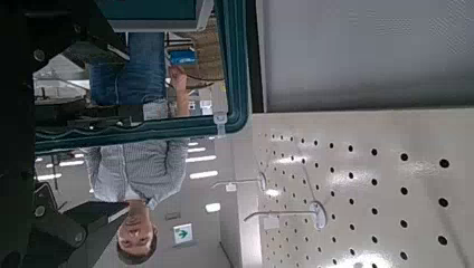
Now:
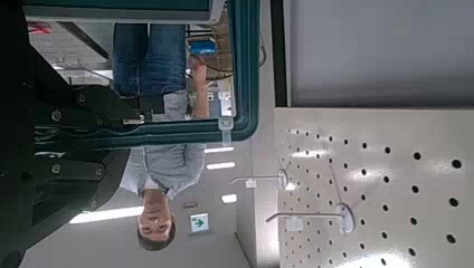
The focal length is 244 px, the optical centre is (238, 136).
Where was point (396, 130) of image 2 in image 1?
[356, 129]
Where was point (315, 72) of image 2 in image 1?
[288, 79]
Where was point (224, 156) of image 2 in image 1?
[206, 165]
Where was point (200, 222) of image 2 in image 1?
[184, 233]
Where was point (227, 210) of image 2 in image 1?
[211, 219]
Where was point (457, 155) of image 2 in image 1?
[408, 150]
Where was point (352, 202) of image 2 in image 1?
[324, 199]
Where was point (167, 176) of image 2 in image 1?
[148, 186]
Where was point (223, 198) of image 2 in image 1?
[206, 207]
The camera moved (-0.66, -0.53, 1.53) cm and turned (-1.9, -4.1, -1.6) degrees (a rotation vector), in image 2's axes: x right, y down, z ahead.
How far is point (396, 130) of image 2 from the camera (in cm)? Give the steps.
Match in image 1: (356, 129)
Lens distortion: small
Without the rotation = (356, 129) rotated by (1.9, 4.1, 1.6) degrees = (379, 124)
Shift in x = 379 - 396 = -17 px
Pixels from centre = 379 - 238 = 141 px
Depth = (focal length · move right - pixels from centre · move ahead) / shift = (244 · (-0.66) - 141 · 1.53) / (-17) = (-161.04 - 215.73) / (-17) = -376.77 / (-17) = 22.2 cm
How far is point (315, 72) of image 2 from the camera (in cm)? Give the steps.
Match in image 1: (288, 79)
Lens distortion: small
Without the rotation = (288, 79) rotated by (1.9, 4.1, 1.6) degrees = (309, 71)
Shift in x = 309 - 315 = -6 px, too small to triangulate
Estimated depth ≈ 38.7 cm
